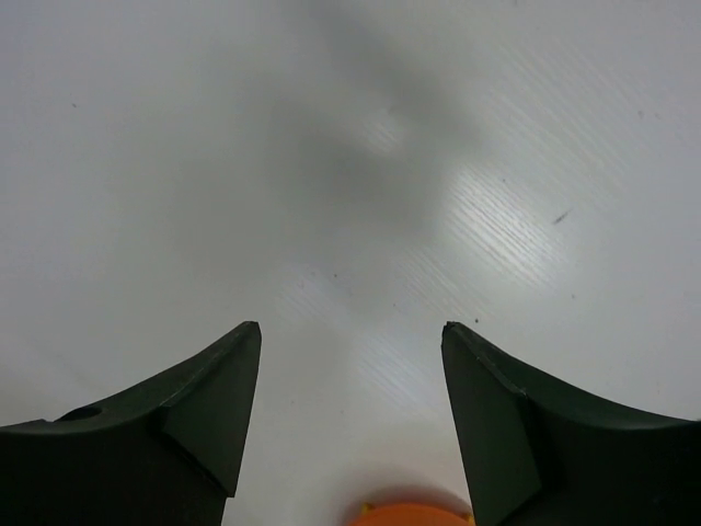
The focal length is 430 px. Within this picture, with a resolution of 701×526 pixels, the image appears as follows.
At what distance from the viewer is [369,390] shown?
34.1 centimetres

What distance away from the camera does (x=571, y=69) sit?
25.3 cm

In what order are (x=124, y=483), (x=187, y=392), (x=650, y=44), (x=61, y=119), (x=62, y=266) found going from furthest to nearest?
(x=62, y=266), (x=61, y=119), (x=650, y=44), (x=187, y=392), (x=124, y=483)

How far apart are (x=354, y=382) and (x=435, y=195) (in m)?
0.158

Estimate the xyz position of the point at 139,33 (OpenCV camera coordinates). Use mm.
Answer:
(-142, -152, 276)

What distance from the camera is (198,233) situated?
31.6cm

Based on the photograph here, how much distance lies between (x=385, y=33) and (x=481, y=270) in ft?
0.538

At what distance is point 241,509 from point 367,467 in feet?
0.438

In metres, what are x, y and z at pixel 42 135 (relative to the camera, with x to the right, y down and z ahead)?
(-0.228, -0.096, 0.306)

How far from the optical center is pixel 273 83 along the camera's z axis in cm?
27.6

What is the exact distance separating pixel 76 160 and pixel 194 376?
0.292m

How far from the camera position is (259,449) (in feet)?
1.224

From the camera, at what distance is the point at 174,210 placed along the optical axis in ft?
1.025

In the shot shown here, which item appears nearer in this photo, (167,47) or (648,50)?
(648,50)

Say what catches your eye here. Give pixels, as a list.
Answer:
- orange bowl (411, 513)

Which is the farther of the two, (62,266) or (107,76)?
(62,266)

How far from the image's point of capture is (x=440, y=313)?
12.30 inches

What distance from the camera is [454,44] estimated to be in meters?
0.256
